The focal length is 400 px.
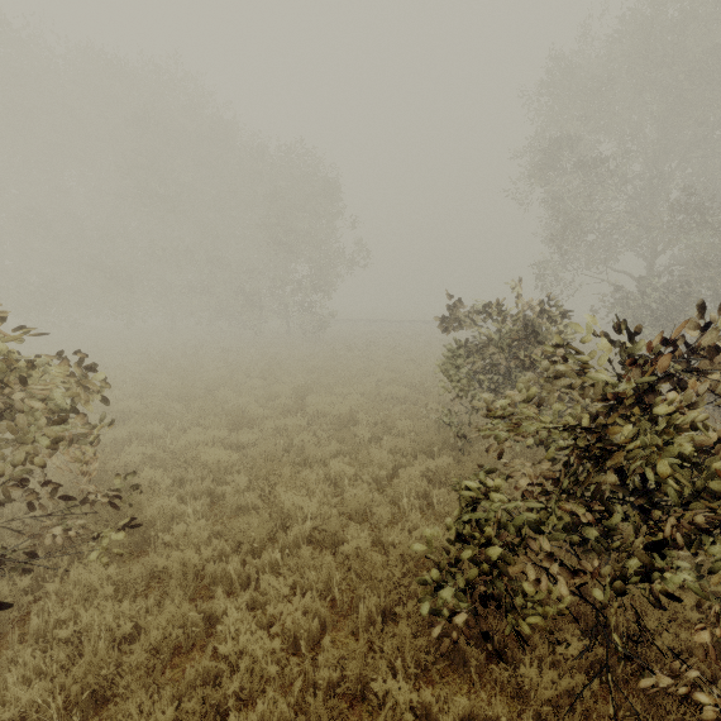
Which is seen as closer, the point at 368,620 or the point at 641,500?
the point at 641,500

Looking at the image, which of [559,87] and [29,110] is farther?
[29,110]

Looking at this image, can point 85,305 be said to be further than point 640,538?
Yes

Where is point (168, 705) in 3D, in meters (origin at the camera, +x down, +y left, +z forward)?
(2.78, 1.54, 3.24)

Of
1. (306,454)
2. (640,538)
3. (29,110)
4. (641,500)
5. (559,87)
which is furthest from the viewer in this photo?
(29,110)

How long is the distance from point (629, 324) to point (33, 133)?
3287 centimetres

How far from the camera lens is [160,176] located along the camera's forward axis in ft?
78.8

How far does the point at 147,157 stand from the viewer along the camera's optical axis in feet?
78.8

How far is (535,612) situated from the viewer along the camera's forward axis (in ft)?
11.9

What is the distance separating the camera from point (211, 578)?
4915mm

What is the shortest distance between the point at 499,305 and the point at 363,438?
421 centimetres

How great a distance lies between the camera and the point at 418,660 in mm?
3686

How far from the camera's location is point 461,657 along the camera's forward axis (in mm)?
3817

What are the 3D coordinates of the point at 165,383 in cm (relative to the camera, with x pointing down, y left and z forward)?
(85, 693, 1462)

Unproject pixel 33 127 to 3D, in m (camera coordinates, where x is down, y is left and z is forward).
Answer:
(-12.96, 18.17, 23.46)

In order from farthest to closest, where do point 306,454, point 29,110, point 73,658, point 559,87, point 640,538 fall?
point 29,110 → point 559,87 → point 306,454 → point 73,658 → point 640,538

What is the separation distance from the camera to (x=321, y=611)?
4.30 metres

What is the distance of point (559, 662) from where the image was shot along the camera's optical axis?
375 cm

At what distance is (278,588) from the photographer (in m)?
4.44

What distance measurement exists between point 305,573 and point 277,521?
1.27m

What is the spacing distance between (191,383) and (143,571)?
9858 mm

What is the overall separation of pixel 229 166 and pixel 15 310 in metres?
14.5

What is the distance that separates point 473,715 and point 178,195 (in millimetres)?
26380
